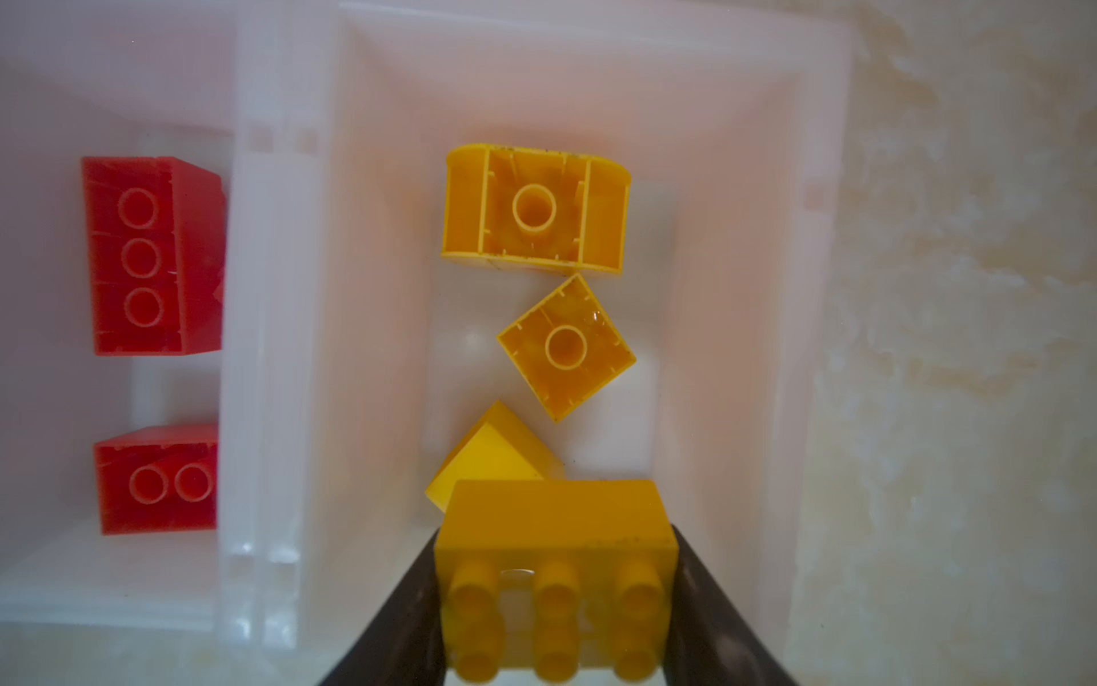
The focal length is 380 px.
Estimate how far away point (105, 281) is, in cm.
13.5
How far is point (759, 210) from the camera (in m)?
0.096
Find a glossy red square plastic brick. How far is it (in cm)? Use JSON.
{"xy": [154, 201], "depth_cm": 13.5}
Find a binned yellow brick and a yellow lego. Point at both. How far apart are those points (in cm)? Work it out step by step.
Binned yellow brick: pixel (565, 346), depth ≈ 12.2 cm
Yellow lego: pixel (535, 206), depth ≈ 12.0 cm
Gap across the image ≈ 4.2 cm
Depth gap = 12.2 - 12.0 = 0.2 cm
Total distance = √(gap across the image² + depth gap²) = √(4.2² + 0.2²) = 4.2 cm
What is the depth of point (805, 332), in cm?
8.6
